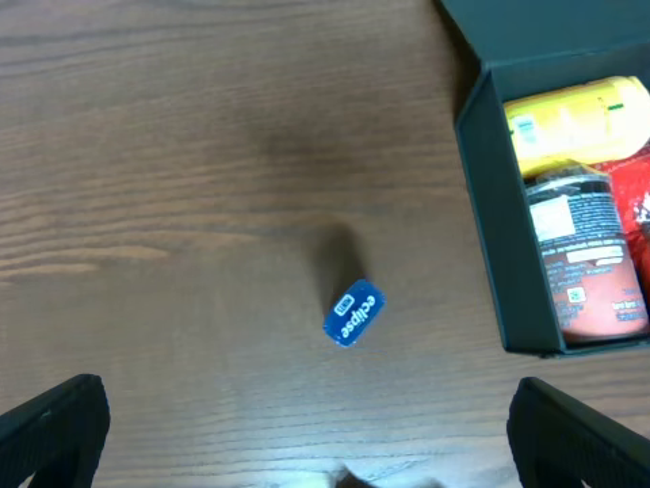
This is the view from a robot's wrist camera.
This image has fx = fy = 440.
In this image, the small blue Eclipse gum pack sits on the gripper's right.
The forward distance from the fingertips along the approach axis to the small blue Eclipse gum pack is 0.140 m.
